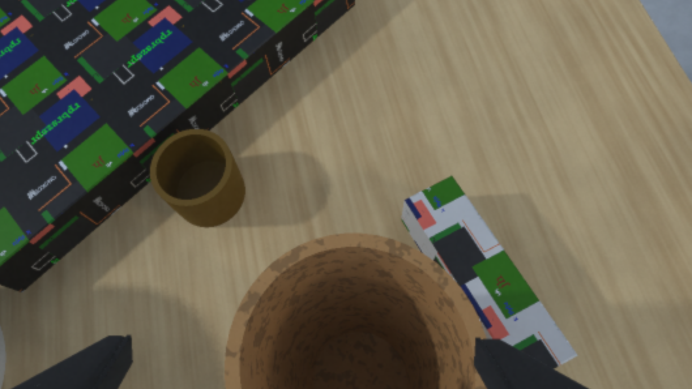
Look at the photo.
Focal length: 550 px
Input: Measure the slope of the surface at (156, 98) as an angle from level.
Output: 0 deg.
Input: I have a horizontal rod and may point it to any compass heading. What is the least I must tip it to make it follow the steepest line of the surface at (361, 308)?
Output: 82 deg.
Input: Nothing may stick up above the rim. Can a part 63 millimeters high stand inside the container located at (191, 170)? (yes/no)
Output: No.
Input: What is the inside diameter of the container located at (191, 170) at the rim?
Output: 36 millimeters.
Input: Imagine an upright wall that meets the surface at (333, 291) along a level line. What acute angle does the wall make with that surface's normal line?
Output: 83 deg.
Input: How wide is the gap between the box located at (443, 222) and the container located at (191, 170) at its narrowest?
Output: 85 millimeters.
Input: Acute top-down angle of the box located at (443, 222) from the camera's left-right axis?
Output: 62 deg.
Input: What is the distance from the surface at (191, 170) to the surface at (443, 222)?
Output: 141 millimeters.
